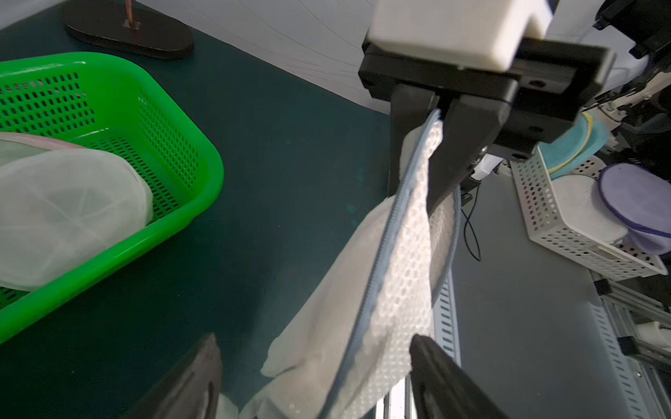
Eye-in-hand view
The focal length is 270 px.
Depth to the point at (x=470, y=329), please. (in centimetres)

The camera sees the point at (x=470, y=329) at a depth of 45.1 centimetres.

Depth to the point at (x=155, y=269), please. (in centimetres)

The camera sees the point at (x=155, y=269) at a depth of 31.1 centimetres.

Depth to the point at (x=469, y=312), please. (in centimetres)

The camera sees the point at (x=469, y=312) at a depth of 46.6 centimetres.

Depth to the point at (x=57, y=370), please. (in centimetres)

The camera sees the point at (x=57, y=370) at a depth of 23.8 centimetres.

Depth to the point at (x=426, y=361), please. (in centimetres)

The camera sees the point at (x=426, y=361) at a depth of 8.9 centimetres.

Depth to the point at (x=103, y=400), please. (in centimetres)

The camera sees the point at (x=103, y=400) at a depth of 24.3 centimetres.

